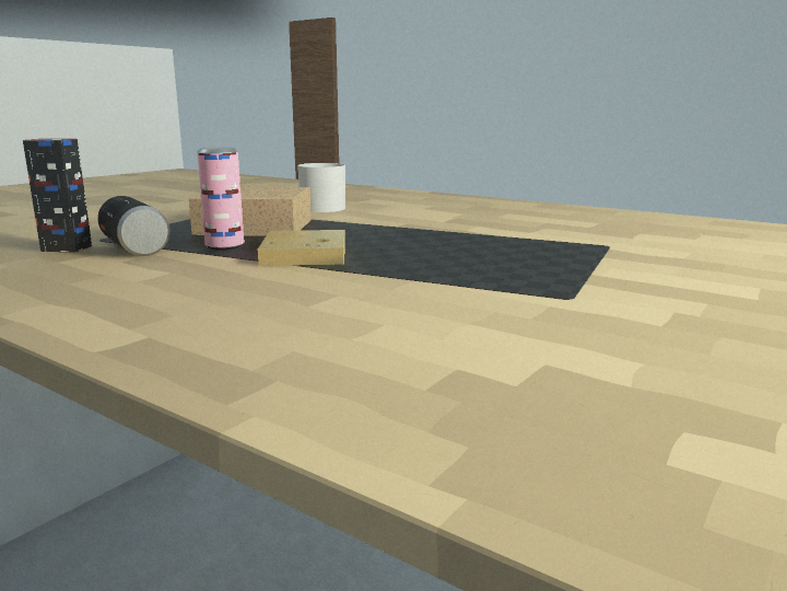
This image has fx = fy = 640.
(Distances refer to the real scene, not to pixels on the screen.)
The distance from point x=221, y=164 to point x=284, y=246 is 150 millimetres.
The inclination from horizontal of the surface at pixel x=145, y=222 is 90 degrees.
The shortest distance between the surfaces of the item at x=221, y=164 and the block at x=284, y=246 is 36 millimetres.
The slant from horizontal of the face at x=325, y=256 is 90 degrees.
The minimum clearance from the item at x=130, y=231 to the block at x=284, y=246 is 126 millimetres.
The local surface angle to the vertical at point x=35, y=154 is 0 degrees.
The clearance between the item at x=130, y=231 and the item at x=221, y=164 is 46 millimetres.
